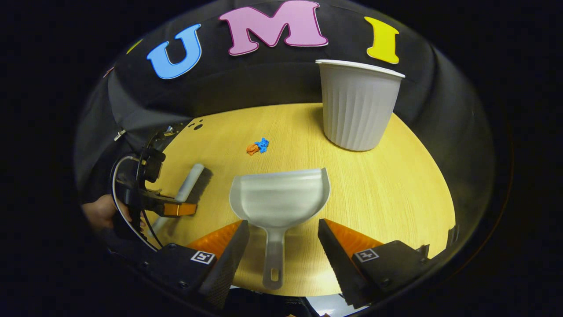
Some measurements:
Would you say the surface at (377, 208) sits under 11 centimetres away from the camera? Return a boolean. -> False
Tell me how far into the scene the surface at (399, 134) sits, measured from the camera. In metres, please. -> It's roughly 0.384 metres from the lens.
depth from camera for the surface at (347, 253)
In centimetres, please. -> I'd say 7.5 centimetres.
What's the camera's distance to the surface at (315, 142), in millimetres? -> Maybe 401 millimetres.
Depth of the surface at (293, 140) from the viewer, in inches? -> Roughly 16.5 inches from the viewpoint.
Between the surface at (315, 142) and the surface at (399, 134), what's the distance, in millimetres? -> 350 millimetres
